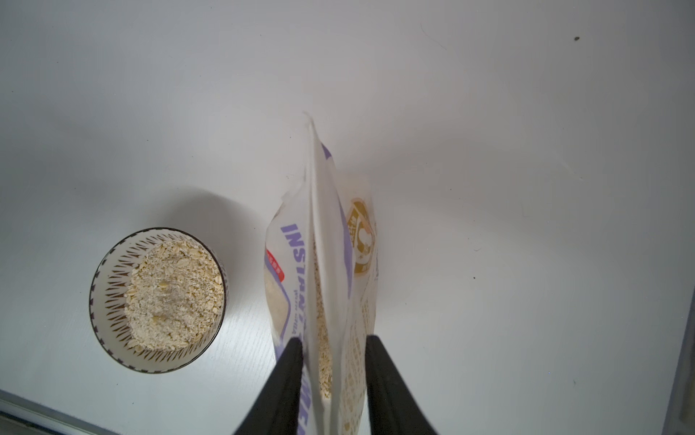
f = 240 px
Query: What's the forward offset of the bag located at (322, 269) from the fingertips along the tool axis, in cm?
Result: ~0.8 cm
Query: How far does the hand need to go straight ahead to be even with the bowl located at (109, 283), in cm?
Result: ~10.7 cm
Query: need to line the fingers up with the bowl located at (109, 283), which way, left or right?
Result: left
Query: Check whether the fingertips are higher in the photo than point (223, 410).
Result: yes
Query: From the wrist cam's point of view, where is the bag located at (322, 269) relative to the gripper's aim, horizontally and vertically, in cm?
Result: left 0.6 cm, up 3.2 cm
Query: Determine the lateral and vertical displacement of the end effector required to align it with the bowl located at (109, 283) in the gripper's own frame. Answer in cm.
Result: left 20.8 cm, down 6.3 cm
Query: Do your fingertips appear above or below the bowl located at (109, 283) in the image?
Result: below
